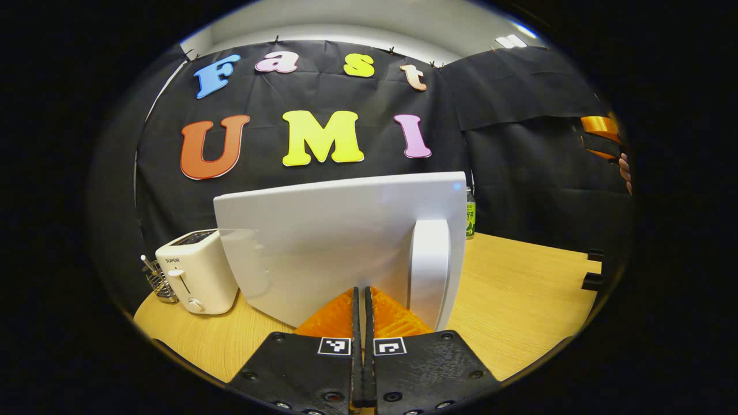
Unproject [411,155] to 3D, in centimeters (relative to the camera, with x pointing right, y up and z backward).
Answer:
(21.7, 29.8, -82.4)

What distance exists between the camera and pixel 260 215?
6.33 inches

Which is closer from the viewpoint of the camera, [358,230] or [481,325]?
[358,230]

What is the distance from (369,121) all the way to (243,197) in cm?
77.4

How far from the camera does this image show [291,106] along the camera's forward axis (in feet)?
2.026

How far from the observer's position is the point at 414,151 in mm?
830

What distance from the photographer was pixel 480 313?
0.214m

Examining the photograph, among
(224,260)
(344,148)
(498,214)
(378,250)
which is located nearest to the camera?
(378,250)

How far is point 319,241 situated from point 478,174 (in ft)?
3.521

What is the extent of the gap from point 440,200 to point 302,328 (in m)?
0.130

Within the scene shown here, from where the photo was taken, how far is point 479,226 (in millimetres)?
937

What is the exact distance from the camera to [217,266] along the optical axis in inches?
9.47

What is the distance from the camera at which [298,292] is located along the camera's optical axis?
172mm

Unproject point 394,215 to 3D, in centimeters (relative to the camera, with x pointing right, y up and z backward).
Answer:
(2.0, -0.5, -13.2)

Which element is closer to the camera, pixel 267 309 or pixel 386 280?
pixel 386 280

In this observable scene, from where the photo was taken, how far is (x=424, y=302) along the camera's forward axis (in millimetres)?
112

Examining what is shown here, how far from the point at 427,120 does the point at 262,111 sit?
81.2 cm

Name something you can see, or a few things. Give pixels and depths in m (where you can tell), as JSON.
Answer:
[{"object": "white microwave door", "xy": [323, 242], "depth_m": 0.148}, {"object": "white toaster", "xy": [196, 270]}, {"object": "wire basket", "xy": [157, 282]}]
